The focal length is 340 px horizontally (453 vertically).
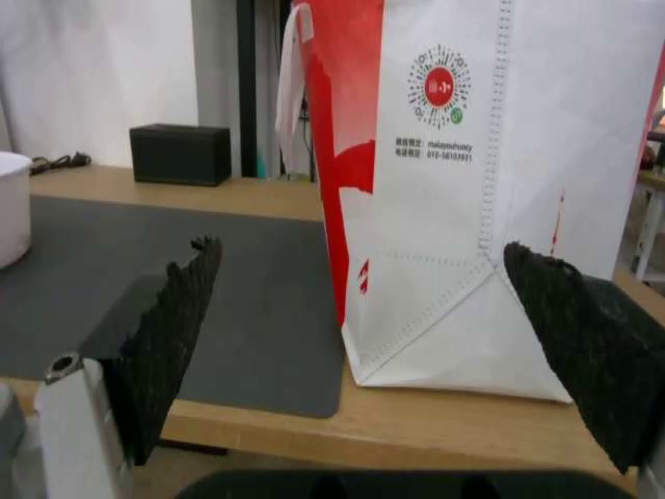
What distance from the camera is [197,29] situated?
848 mm

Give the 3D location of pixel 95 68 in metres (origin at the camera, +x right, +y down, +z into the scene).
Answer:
(-0.622, -0.364, 0.878)

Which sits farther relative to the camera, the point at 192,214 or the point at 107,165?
the point at 107,165

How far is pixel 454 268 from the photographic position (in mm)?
267

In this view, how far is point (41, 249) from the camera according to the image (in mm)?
498

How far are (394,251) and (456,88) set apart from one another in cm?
10.1

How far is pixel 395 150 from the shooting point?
0.255m

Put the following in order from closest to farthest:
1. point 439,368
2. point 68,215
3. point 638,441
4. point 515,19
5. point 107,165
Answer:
point 638,441
point 515,19
point 439,368
point 68,215
point 107,165

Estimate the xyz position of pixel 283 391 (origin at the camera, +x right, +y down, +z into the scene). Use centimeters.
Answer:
(-4.3, 9.3, 30.1)

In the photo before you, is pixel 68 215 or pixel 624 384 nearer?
pixel 624 384

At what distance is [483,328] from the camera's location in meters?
0.277

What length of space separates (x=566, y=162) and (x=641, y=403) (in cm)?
21.3

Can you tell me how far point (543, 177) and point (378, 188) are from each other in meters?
0.122

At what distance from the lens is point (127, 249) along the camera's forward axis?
0.517m

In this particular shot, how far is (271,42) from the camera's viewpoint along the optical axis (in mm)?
1305

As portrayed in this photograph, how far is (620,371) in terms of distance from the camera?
0.078 metres

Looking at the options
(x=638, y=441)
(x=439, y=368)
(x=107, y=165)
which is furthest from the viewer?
(x=107, y=165)

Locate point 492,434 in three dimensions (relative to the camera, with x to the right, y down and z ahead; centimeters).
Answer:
(13.2, 11.2, 27.6)

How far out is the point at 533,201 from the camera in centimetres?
25.2

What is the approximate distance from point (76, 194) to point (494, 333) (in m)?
0.812

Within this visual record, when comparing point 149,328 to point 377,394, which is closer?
point 149,328

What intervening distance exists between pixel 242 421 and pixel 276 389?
1.40 inches

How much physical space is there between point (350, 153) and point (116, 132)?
2.945 feet
